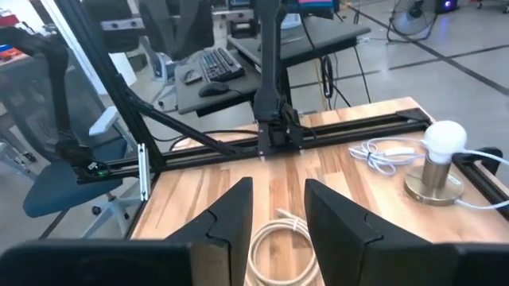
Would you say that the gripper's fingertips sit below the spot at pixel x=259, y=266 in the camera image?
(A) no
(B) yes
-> A
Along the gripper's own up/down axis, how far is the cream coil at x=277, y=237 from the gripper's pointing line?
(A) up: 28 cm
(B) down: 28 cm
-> B
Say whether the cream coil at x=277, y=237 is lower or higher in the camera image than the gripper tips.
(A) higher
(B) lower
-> B
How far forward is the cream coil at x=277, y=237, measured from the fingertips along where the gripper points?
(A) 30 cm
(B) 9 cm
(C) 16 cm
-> A
